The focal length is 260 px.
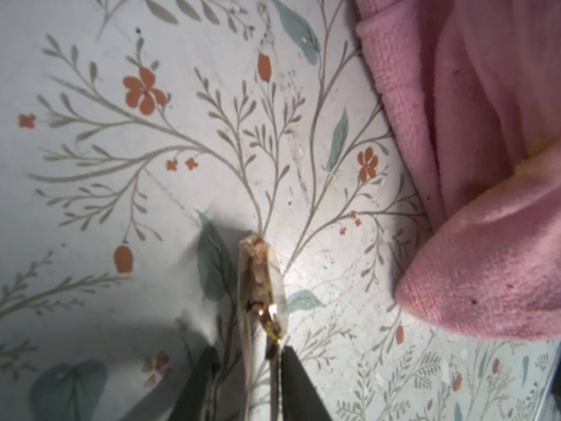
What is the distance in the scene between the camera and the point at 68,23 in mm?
67

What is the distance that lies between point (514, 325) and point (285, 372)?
0.112m

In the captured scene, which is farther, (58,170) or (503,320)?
(503,320)

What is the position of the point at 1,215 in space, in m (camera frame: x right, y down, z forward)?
(-0.075, 0.001, 0.059)

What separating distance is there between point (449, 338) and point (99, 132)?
22.9cm

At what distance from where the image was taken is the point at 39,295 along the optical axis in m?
0.064

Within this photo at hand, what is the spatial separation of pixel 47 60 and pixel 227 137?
0.056 meters

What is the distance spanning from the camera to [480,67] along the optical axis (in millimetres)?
130

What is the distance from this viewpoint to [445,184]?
154 mm

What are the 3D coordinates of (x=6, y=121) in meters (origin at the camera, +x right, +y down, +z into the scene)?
(-0.074, -0.023, 0.060)

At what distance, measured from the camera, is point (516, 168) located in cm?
12.9

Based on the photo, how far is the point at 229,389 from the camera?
0.099 m

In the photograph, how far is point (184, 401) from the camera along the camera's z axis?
6.5 cm

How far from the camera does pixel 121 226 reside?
7.6 centimetres

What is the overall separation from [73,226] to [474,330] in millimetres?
180

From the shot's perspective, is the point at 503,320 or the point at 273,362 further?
the point at 503,320

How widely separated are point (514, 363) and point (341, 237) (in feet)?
0.774

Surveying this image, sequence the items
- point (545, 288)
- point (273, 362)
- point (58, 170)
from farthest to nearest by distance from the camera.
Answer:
point (545, 288) → point (273, 362) → point (58, 170)

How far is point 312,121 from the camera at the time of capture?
0.118 meters

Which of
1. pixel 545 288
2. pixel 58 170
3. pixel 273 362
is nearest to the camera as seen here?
pixel 58 170

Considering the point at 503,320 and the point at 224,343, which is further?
the point at 503,320

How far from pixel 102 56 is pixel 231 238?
6.9cm

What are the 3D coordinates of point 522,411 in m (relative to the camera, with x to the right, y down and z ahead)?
(0.218, 0.173, 0.266)
